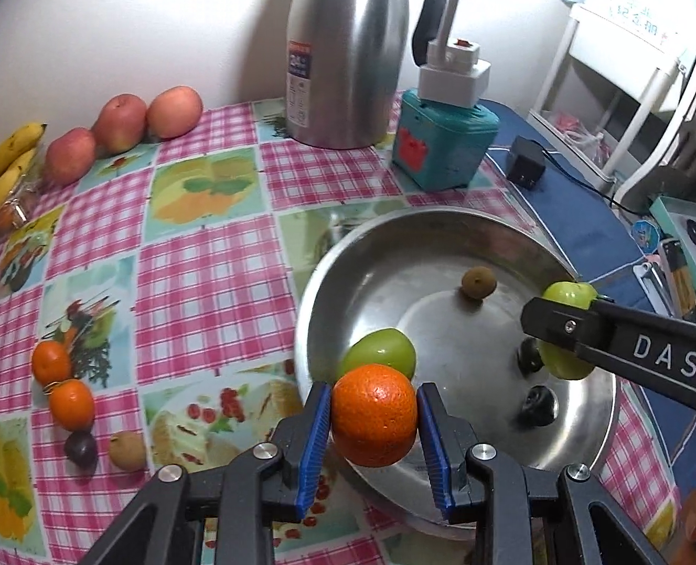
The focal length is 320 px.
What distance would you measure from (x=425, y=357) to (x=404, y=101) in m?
0.221

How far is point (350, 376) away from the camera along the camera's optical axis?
0.371 ft

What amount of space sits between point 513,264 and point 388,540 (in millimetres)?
225

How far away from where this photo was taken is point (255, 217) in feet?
0.852

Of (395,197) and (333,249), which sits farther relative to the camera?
(395,197)

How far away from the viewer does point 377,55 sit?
0.253 m

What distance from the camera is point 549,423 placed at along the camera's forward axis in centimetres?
16.7

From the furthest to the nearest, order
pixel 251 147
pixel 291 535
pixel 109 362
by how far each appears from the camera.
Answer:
pixel 251 147, pixel 109 362, pixel 291 535

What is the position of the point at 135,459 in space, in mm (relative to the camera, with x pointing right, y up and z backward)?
(-124, -97, -133)

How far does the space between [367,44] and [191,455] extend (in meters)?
0.351

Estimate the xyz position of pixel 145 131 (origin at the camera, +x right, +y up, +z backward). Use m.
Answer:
(-0.267, 0.201, -0.326)

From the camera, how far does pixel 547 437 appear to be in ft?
0.563

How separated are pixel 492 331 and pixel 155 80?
1.602ft

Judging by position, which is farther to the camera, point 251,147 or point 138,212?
point 251,147

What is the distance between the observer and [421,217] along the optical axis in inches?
9.25

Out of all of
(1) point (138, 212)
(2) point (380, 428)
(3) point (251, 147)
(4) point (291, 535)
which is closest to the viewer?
(2) point (380, 428)

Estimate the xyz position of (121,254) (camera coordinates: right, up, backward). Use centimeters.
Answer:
(-19.8, 2.8, -23.0)

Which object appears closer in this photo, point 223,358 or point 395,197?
point 223,358

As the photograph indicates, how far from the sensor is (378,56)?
0.255m

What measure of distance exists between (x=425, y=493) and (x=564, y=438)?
4.33 inches

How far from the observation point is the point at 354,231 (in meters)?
0.217

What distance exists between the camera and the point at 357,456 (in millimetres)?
102

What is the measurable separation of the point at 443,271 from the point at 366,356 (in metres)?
0.111
